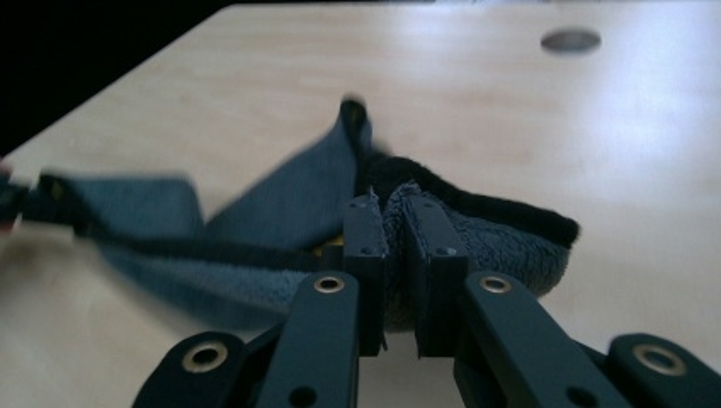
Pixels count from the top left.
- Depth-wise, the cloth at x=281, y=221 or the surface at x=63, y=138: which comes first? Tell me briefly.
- The closer one is the cloth at x=281, y=221.
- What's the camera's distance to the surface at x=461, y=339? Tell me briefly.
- 7.2 cm.
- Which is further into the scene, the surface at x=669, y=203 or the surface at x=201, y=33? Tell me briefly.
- That would be the surface at x=201, y=33.
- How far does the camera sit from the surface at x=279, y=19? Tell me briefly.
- Depth: 54.3 cm.
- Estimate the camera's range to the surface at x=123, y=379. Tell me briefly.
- Approximately 21.6 cm.
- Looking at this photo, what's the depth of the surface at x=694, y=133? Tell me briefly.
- Approximately 23.7 cm.
